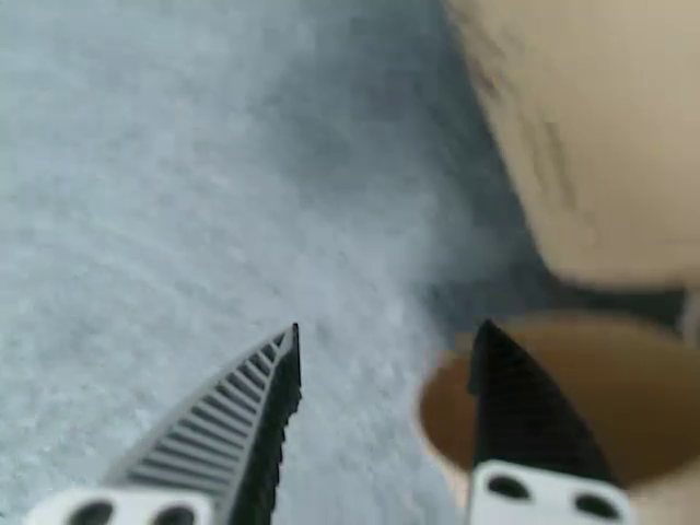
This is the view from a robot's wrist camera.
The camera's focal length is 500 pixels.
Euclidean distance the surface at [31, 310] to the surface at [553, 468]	16.0 centimetres
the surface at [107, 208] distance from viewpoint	14.9 centimetres
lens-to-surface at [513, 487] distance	7.5 centimetres
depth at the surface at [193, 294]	15.4 centimetres
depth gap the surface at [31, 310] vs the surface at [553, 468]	8.6 centimetres
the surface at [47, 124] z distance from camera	14.5 centimetres
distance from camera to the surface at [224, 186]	14.2 centimetres
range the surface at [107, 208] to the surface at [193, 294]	3.6 centimetres
